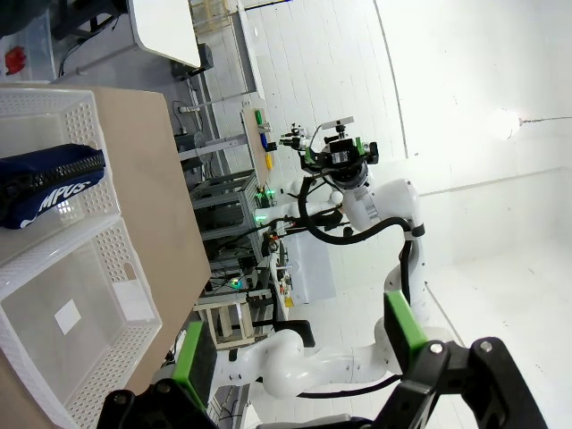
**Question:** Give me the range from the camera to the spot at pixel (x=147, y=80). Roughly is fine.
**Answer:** about 2.2 m

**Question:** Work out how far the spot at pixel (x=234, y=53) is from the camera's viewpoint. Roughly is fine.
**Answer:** about 3.1 m

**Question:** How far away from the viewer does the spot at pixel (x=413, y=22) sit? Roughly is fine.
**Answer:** about 2.8 m

